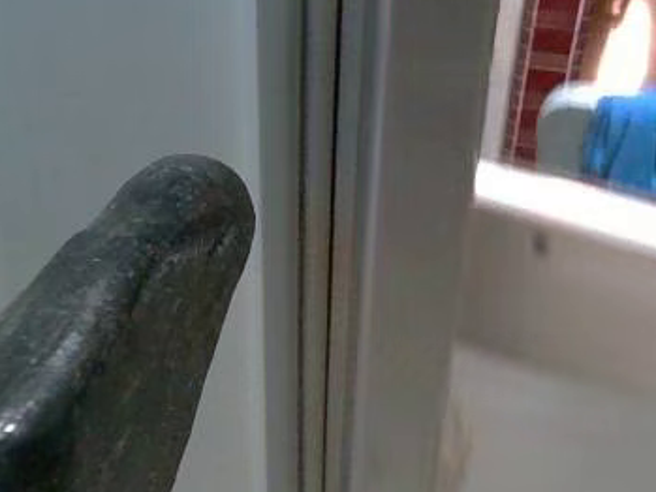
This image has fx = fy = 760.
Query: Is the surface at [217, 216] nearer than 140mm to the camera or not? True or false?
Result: true
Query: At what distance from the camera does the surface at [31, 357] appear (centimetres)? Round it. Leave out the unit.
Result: 6
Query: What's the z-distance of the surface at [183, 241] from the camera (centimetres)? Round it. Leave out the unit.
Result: 8
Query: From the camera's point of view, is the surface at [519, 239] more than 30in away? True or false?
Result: false
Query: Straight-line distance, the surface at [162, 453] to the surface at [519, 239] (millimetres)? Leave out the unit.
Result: 265
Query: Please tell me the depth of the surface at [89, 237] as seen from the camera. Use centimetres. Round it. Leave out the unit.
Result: 8
